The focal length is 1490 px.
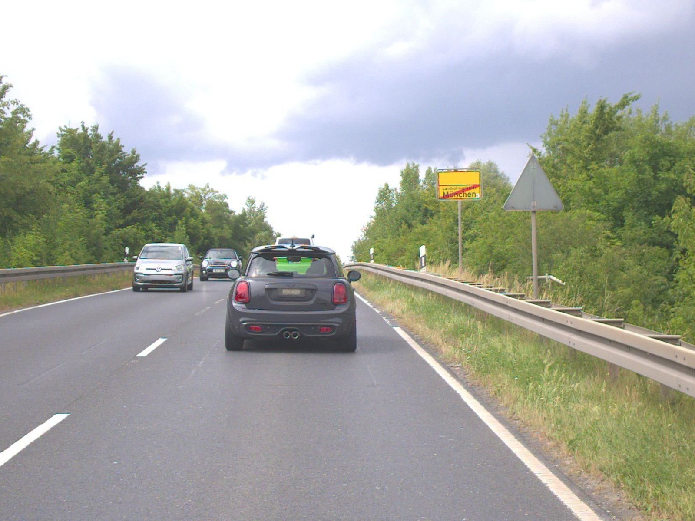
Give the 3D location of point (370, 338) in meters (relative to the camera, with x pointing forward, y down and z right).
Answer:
(22.15, 1.16, 0.35)

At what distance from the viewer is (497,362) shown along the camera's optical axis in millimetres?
15955

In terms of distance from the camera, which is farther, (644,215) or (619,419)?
(644,215)

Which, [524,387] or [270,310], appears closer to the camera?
[524,387]

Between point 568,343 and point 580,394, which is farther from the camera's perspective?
point 568,343

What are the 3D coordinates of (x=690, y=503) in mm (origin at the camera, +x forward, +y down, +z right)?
(7893, 1273, 1808)

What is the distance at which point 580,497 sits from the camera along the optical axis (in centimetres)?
887

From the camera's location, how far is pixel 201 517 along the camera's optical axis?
8.13 metres

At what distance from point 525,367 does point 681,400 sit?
156 inches

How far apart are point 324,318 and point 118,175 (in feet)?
200

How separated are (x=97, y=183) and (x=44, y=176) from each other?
878 inches

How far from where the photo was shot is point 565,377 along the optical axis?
14002 millimetres

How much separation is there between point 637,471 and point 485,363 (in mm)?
7666

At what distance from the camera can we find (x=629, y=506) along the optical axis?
852 cm

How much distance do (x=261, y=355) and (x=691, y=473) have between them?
1101 centimetres

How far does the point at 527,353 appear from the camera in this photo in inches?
658

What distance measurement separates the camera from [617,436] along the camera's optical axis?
10.4 metres

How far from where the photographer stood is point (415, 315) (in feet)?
90.0

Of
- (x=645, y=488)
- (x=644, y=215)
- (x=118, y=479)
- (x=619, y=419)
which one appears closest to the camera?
(x=645, y=488)

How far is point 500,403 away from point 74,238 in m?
41.8

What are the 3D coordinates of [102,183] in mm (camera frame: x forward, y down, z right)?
(78158, -4047, -12890)

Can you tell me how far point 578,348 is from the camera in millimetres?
16156

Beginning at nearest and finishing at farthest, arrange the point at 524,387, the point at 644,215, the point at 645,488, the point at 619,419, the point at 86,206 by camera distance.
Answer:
the point at 645,488
the point at 619,419
the point at 524,387
the point at 644,215
the point at 86,206
